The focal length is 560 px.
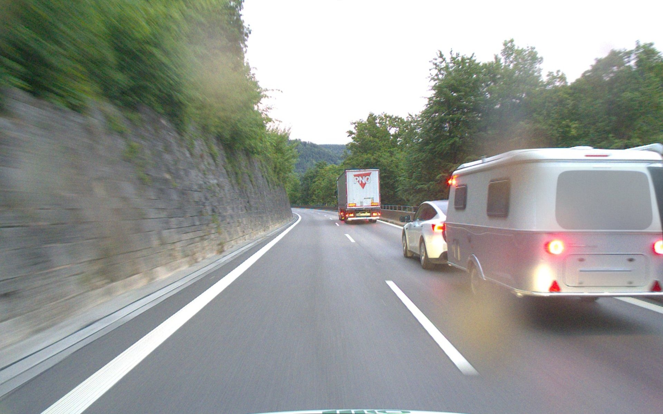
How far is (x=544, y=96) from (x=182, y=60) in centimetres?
5356

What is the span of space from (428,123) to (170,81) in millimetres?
57197

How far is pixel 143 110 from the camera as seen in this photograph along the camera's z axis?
14.0m

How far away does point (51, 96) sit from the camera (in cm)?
941

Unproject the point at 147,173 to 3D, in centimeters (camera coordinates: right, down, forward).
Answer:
(-434, -66, 1277)

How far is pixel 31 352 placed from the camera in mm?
5891

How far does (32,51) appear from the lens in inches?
340

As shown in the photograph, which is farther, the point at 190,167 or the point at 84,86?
the point at 190,167

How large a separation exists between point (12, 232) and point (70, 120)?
3.20m

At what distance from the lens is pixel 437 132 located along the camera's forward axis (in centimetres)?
6532

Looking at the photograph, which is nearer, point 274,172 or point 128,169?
point 128,169

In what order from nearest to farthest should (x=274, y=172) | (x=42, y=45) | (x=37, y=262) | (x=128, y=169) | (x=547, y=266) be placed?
(x=547, y=266), (x=37, y=262), (x=42, y=45), (x=128, y=169), (x=274, y=172)

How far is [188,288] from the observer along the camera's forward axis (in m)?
10.5

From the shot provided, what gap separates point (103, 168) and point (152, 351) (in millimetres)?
5265

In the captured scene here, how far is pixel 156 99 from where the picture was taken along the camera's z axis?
15787 millimetres

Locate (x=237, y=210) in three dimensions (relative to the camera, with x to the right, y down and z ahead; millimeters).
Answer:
(-4336, 302, 24283)

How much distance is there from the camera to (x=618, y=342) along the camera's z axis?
6240 mm

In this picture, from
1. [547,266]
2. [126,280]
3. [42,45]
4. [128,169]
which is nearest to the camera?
[547,266]

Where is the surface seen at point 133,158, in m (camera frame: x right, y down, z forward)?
(-4.30, -0.91, 11.77)

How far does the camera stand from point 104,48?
34.0 feet

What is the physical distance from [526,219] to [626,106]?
4881 cm

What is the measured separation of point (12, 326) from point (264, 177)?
37.7 meters
